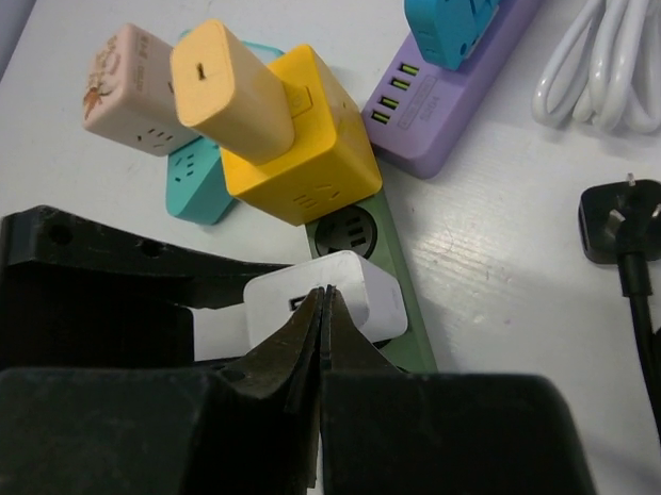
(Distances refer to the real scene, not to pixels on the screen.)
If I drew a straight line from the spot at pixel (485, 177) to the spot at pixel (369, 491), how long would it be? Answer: Just about 23.0 centimeters.
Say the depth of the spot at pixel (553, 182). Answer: 21.8 centimeters from the camera.
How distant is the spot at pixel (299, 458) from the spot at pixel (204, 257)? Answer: Just about 12.8 centimeters.
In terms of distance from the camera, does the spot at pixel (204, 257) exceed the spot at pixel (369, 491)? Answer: yes
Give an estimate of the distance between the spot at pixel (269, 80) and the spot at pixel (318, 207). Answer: Around 7.1 centimeters.
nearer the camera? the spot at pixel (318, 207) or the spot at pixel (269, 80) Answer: The spot at pixel (269, 80) is in front.
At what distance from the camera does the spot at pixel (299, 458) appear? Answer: Its depth is about 6.7 centimeters.
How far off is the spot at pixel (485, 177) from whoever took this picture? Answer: 23.5 centimeters or so.
